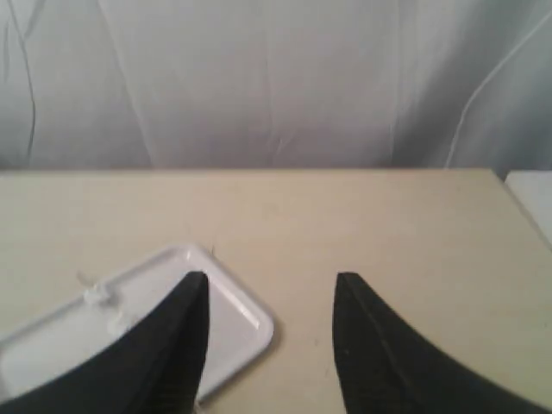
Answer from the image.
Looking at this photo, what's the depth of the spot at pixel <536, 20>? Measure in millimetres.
614 millimetres
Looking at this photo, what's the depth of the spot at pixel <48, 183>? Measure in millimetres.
664 millimetres
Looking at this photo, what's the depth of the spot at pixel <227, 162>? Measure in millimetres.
816 millimetres
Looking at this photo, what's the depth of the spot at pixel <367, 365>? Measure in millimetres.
86 millimetres
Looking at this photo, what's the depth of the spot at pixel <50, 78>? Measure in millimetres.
702 millimetres
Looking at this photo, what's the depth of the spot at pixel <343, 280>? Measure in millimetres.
111 millimetres
